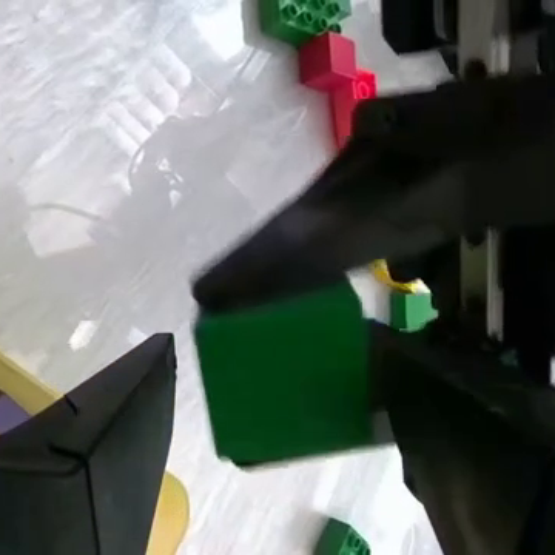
Prompt: Please work out how wide the green cube at pixel (282, 349) is.
Response: 3.3 cm.

Prompt: How far away does the green cube at pixel (282, 349) sit from the point where this was shot?
Response: 10.0 cm.

